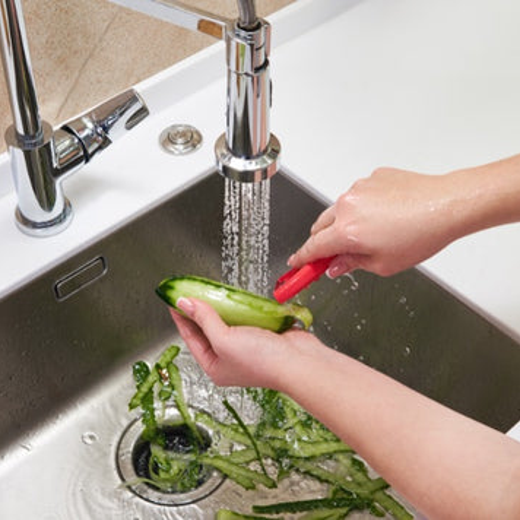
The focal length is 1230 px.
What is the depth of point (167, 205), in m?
1.30
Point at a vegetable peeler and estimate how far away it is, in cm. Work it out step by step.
Position in the image: (300, 279)
Opposite edges: (273, 295), (333, 257)
Size in the image = sqrt((333 - 273)**2 + (295 - 257)**2) = 71 px
Actual size ~ 6.4 cm
Depth = focal length * actual size / size in the image = 1230 * 6.4 / 71 = 110.9 cm
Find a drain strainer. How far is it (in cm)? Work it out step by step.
Position in the image: (140, 463)
Opposite edges: (119, 441), (215, 490)
Size in the image = sqrt((215 - 119)**2 + (490 - 441)**2) = 108 px
Actual size ~ 11.4 cm
Depth = focal length * actual size / size in the image = 1230 * 11.4 / 108 = 129.8 cm
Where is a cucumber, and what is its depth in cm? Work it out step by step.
Position in the image: (235, 304)
Opposite edges: (159, 284), (310, 323)
Size in the image = sqrt((310 - 159)**2 + (323 - 284)**2) = 156 px
Actual size ~ 14.4 cm
Depth = focal length * actual size / size in the image = 1230 * 14.4 / 156 = 113.5 cm
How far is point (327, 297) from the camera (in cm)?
138.0
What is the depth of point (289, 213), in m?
1.34
